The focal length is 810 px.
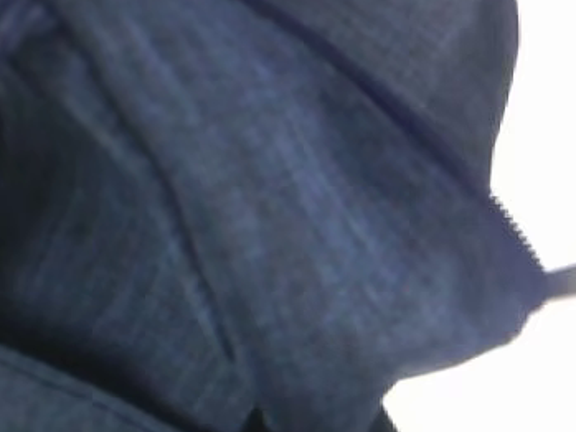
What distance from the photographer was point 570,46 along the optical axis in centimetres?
38.4

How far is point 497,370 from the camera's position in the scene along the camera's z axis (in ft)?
0.97

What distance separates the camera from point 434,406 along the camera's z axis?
27.7 cm

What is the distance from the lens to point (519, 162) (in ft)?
1.10

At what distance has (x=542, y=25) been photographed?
0.38m

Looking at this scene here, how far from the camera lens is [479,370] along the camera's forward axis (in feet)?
0.95

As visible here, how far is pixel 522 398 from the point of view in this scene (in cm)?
29.6

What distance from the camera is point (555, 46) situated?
379 millimetres
